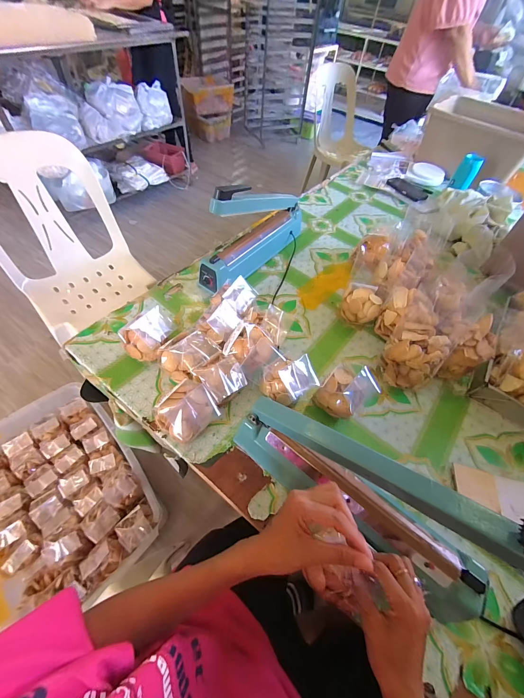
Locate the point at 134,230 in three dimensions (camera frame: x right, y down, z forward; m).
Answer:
(-0.825, -0.769, 1.813)

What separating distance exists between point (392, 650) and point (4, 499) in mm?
1089

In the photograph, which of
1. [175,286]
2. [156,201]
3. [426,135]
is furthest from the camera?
[156,201]

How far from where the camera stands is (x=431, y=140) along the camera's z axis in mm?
1262

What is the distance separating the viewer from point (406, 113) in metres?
1.59

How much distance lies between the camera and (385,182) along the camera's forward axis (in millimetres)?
1155

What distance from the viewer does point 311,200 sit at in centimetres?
106.3

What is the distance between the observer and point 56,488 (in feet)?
2.90

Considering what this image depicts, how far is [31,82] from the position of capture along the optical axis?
4.760 feet

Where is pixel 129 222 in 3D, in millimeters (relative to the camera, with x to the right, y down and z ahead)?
(-904, -859, 1902)

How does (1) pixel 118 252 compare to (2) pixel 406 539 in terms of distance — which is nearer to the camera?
(2) pixel 406 539

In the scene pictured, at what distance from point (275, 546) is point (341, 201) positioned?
3.713 ft

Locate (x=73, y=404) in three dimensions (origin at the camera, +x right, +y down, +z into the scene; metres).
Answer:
(-0.696, 0.204, 1.033)

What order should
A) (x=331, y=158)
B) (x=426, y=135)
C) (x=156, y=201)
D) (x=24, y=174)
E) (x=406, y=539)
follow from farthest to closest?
1. (x=156, y=201)
2. (x=331, y=158)
3. (x=426, y=135)
4. (x=24, y=174)
5. (x=406, y=539)

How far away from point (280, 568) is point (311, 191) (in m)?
1.18

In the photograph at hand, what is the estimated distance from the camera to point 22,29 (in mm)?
1134

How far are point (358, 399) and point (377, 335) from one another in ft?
0.77

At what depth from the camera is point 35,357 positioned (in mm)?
1275

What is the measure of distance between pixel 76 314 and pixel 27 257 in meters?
1.21

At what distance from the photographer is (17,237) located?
172.9 cm

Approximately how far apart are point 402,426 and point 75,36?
6.643 feet

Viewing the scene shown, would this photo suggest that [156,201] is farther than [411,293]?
Yes

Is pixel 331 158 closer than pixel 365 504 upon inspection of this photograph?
No
